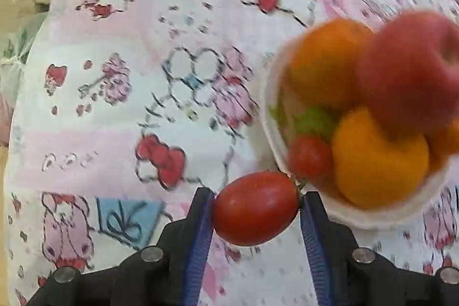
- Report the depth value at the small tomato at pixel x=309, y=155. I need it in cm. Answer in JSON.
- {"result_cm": 20.9}
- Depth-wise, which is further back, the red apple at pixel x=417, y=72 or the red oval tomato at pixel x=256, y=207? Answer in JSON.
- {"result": "red apple"}
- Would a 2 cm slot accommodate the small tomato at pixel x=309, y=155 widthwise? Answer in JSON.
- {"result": false}
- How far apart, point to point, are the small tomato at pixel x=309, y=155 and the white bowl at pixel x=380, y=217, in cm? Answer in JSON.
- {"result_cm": 8.1}
